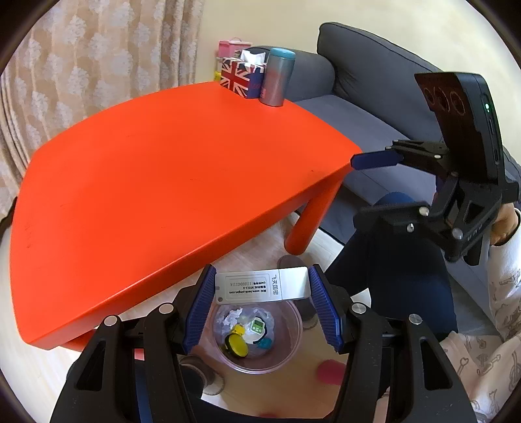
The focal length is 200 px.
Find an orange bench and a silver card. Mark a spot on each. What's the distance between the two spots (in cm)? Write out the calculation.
Orange bench: pixel (163, 169), depth ≈ 26.2 cm
Silver card: pixel (262, 285), depth ≈ 11.3 cm
Offset in the image plane ≈ 18.6 cm
Depth offset = 26.2 - 11.3 = 14.9 cm
Total distance = sqrt(offset in the image plane^2 + depth offset^2) = sqrt(18.6^2 + 14.9^2) = 23.8 cm
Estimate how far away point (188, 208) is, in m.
0.230
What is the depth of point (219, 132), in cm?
34.3
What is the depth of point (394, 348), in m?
0.059
